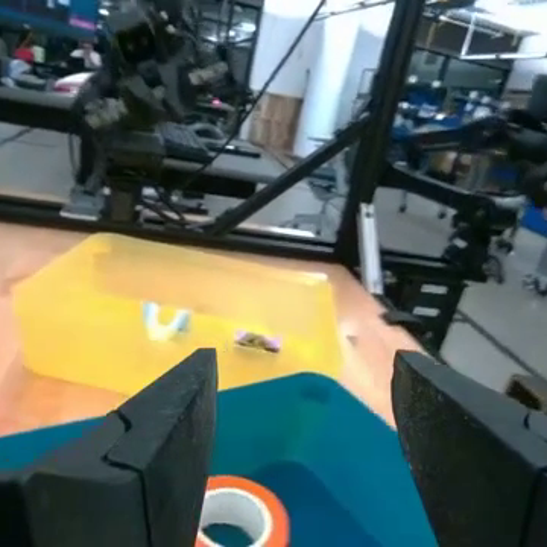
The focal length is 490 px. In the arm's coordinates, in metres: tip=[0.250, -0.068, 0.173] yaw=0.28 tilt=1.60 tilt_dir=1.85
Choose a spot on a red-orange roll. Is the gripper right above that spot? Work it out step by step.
Red-orange roll: at (239, 515)
Going straight down, the gripper lands: below the image
Offset right in the image ≈ 0.013 m
Offset up in the image ≈ 0.124 m
Image right, in the arm's axes = (cos(yaw), sin(yaw)) = (cos(0.28), sin(0.28)) = (0.961, 0.276)
Image up, in the arm's axes = (-sin(yaw), cos(yaw)) = (-0.276, 0.961)
Move = offset right × image right + offset up × image up = 0.013 × (0.961, 0.276) + 0.124 × (-0.276, 0.961) = (-0.022, 0.123) m
Goal = tip + move = (0.250, -0.068) + (-0.022, 0.123) = (0.228, 0.055) m
Length of the move = √((-0.022)² + 0.123²) = 0.125 m
Lined up (within 0.02 m)? 0.125 ≥ 0.02, so no
